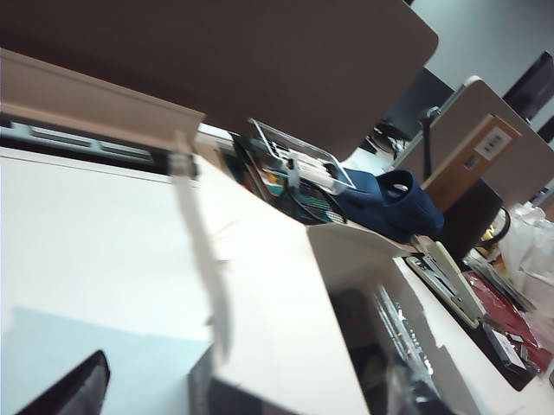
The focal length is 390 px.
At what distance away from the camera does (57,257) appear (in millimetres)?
328

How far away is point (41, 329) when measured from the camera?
0.277m

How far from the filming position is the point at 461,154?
2.741 feet

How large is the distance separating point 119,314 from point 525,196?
1.754 meters

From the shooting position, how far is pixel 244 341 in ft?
0.467

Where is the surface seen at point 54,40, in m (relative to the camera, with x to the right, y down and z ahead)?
(-0.265, -0.194, 0.454)

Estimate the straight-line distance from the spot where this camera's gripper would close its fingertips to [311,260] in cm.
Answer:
12.1

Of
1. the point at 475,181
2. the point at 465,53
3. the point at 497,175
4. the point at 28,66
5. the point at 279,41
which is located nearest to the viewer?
the point at 28,66

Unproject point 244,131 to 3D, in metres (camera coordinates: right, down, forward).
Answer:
(-0.070, -0.136, 0.692)

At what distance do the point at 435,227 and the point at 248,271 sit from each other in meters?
0.702

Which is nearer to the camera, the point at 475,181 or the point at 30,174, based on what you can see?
the point at 30,174

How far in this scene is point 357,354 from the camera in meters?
0.245

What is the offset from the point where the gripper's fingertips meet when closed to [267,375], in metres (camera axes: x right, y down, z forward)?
(0.003, 0.020, 0.042)

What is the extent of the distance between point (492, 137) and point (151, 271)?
731mm

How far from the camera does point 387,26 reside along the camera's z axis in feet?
2.211

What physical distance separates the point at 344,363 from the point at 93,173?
370mm

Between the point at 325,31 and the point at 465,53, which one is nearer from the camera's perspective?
the point at 325,31

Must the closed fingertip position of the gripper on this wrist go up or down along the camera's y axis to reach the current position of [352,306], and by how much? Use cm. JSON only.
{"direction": "down", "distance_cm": 2.7}

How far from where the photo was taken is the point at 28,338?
267 mm

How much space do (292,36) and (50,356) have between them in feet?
1.707

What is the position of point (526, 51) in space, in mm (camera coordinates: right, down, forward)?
(1595, -1037, 2594)

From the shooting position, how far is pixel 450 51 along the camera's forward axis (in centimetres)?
273.4

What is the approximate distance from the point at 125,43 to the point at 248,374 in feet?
1.589

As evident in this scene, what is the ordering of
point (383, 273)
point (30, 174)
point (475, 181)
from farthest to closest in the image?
point (475, 181) > point (30, 174) > point (383, 273)

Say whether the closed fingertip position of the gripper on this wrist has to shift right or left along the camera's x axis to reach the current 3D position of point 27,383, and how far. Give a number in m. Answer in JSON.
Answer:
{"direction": "left", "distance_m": 0.152}

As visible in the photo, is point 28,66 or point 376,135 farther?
point 376,135

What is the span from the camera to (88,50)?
48.0cm
